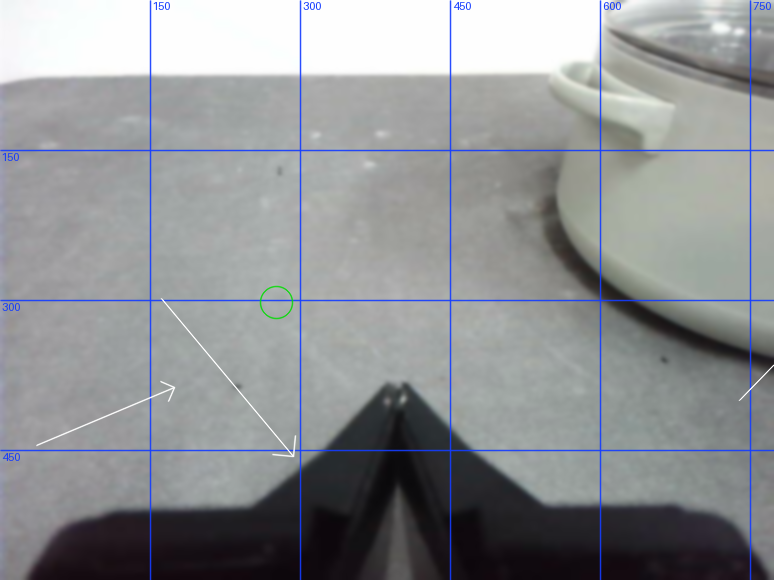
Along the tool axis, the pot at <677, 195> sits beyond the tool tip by 14.8 cm.
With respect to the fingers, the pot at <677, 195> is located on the right.
